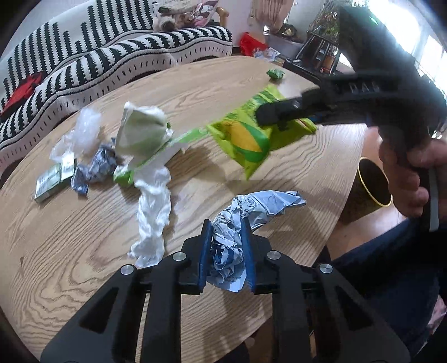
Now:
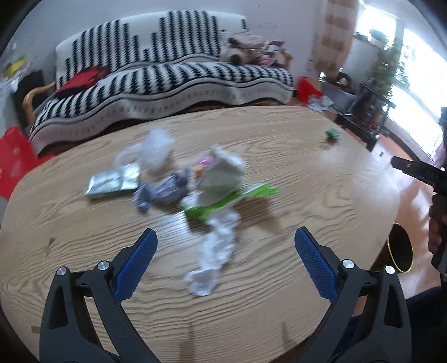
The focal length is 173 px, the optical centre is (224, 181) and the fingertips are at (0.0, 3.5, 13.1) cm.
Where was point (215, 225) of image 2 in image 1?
[142, 186]
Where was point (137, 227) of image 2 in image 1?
[80, 213]
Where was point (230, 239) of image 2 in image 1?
[164, 198]
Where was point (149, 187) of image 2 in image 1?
[82, 169]
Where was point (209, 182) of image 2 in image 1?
[126, 141]
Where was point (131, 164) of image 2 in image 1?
[66, 153]
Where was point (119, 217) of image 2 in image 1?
[64, 211]
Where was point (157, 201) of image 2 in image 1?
[92, 180]
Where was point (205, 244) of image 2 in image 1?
[138, 211]
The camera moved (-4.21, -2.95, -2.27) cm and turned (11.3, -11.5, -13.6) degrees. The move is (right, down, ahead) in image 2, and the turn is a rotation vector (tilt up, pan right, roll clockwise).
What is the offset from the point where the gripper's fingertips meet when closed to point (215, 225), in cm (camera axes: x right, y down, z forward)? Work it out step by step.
In image 1: (142, 186)
Lens distortion: too large to triangulate
Depth ≈ 20.5 cm
Right of the camera ≈ -1.1 cm
Down from the camera ≈ 5.4 cm
From the fingertips = (right, down, depth) - fingertips = (-1.1, 5.4, 20.5) - (0.0, 3.5, 13.1) = (-1.1, 1.9, 7.4) cm
Between the fingers? no
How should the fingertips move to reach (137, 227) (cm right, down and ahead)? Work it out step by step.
In image 1: (80, 213)
Lens distortion: too large to triangulate
Depth ≈ 22.3 cm
Right of the camera ≈ -12.8 cm
Down from the camera ≈ 6.8 cm
From the fingertips = (right, down, depth) - fingertips = (-12.8, 6.8, 22.3) - (0.0, 3.5, 13.1) = (-12.8, 3.3, 9.2) cm
Between the fingers? no
